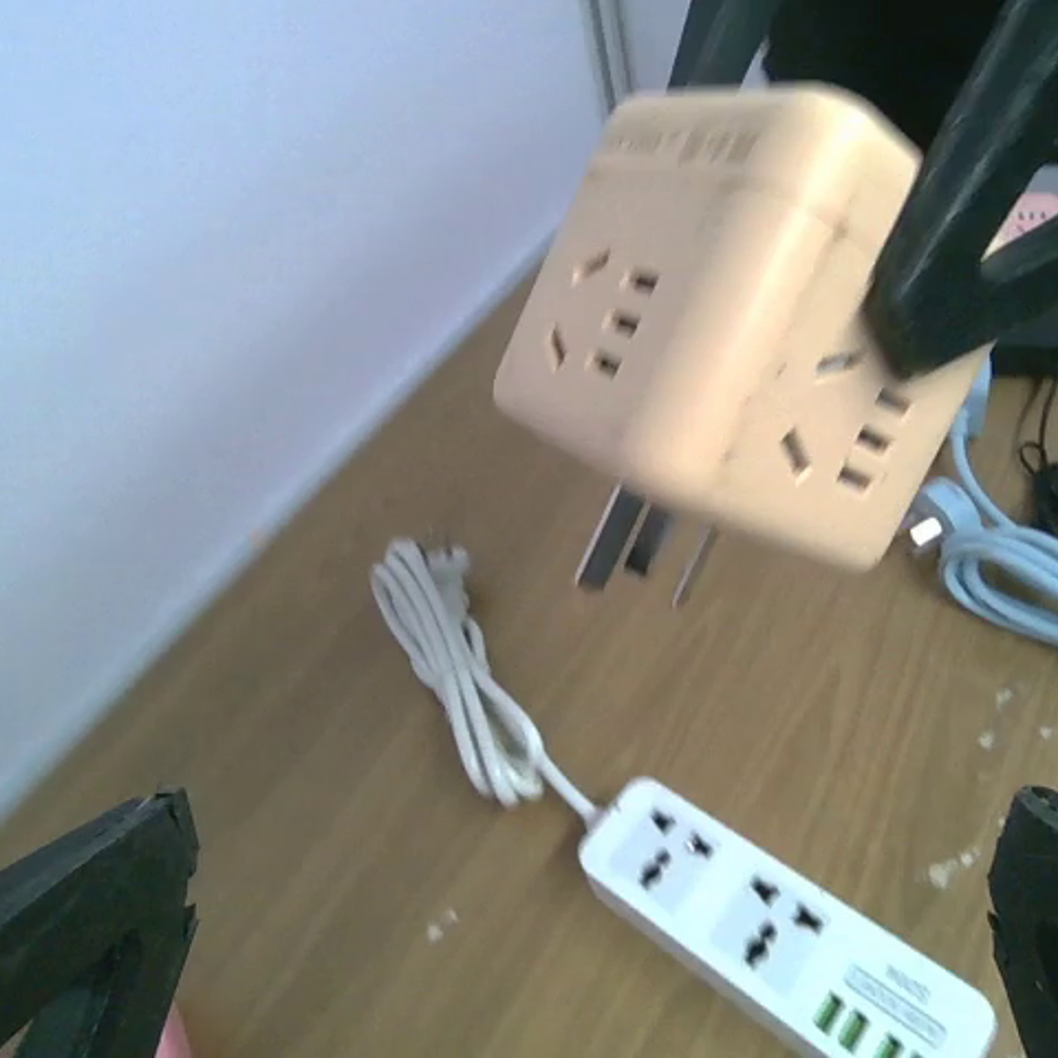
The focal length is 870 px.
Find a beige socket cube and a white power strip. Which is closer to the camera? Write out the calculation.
Beige socket cube: pixel (688, 351), depth ≈ 11.4 cm
White power strip: pixel (821, 975), depth ≈ 30.9 cm
Compare the depths: 11.4 < 30.9
Closer: beige socket cube
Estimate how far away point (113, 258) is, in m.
0.459
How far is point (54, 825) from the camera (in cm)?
45.8
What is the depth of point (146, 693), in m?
0.508
